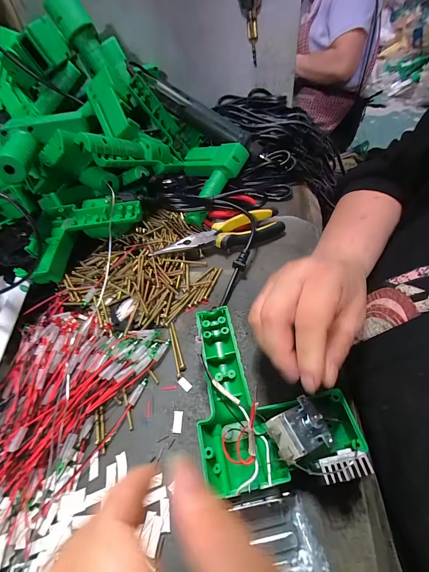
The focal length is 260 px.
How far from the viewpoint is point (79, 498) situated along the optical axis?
0.665 feet

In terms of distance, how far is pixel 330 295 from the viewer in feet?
0.551

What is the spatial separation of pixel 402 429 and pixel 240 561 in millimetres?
147

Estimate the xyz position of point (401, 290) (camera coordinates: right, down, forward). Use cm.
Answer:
(15.1, 0.4, 20.7)

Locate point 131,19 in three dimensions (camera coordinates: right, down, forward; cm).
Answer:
(-18.0, -57.9, 57.3)

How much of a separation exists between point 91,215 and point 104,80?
8.02 inches

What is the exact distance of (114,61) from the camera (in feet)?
1.516

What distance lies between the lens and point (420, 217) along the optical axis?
246mm

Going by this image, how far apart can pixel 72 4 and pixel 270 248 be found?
1.587 ft

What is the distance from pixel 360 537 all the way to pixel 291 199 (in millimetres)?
426

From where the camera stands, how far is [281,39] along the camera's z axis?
23.01 inches

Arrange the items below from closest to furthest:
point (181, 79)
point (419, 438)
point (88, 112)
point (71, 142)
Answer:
point (419, 438)
point (71, 142)
point (88, 112)
point (181, 79)

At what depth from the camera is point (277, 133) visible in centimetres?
51.7

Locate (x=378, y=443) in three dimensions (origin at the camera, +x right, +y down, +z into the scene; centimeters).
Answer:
(13.0, 12.4, 20.2)

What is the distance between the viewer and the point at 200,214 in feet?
1.326

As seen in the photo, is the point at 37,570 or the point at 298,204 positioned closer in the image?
the point at 37,570

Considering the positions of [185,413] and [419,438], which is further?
[185,413]

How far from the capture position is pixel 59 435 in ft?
0.733

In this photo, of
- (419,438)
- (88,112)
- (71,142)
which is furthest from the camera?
(88,112)

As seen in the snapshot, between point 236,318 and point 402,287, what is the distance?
6.04 inches

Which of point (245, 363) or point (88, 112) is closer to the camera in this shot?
point (245, 363)

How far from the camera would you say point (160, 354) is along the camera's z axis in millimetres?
267

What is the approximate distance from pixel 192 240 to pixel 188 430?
23.6cm
